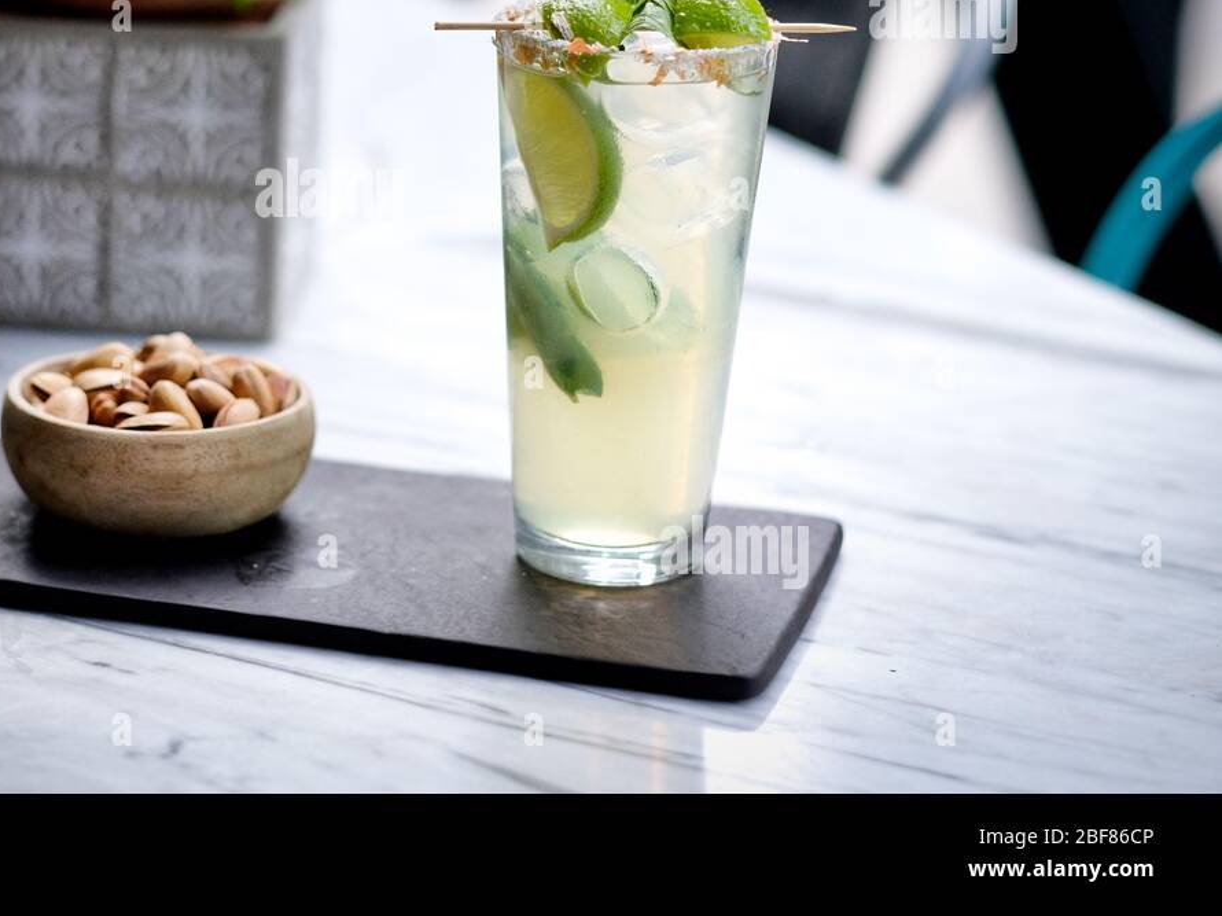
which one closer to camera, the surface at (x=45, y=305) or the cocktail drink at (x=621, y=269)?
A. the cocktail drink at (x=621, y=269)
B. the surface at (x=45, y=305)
A
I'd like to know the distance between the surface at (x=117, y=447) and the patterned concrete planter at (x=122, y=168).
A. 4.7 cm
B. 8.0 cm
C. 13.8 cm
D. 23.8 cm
D
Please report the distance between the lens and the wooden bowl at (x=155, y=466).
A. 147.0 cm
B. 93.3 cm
B
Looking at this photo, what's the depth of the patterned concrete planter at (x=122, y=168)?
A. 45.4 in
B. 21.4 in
A
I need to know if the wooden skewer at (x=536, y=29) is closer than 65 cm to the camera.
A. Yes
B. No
B
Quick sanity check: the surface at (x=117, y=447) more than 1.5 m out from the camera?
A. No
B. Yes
A
